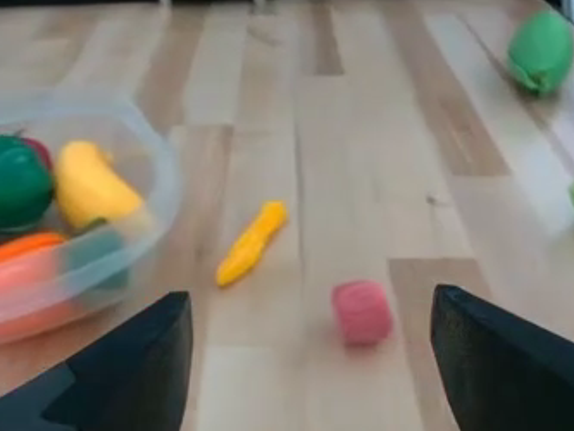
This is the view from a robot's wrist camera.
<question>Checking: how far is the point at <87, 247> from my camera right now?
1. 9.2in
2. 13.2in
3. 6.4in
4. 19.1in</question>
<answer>1</answer>
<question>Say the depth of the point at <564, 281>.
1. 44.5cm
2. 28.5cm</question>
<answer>2</answer>
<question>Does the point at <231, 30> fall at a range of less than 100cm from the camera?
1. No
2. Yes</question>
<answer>2</answer>
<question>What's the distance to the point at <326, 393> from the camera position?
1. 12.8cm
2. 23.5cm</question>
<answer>2</answer>
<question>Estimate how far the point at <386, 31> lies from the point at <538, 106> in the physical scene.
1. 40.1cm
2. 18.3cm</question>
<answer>2</answer>
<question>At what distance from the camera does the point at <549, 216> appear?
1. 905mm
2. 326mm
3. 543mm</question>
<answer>2</answer>
